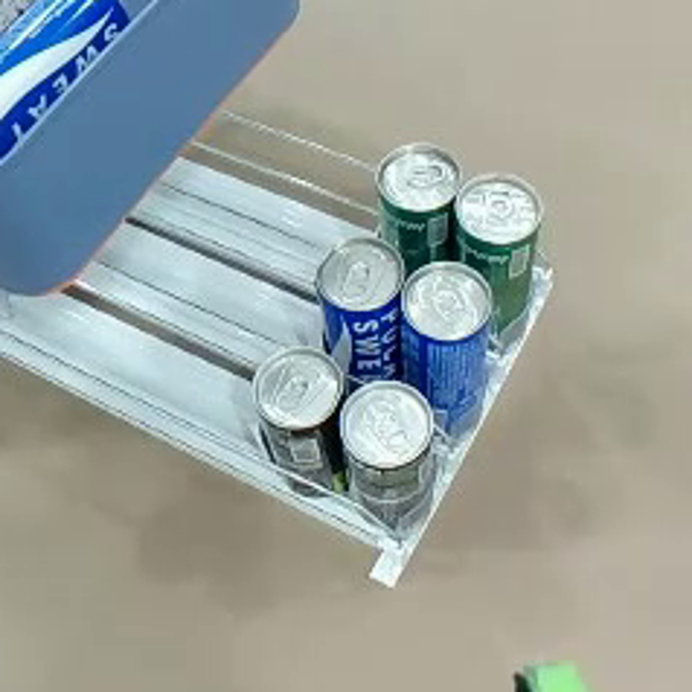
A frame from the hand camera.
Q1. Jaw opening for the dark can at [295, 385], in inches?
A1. 1.6 inches

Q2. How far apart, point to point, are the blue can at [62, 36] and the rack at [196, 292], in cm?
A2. 25.3 centimetres

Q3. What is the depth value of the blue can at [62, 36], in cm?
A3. 56.7 centimetres

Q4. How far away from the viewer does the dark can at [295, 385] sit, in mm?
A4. 588 millimetres

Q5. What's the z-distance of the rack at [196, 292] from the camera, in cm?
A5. 77.1 centimetres

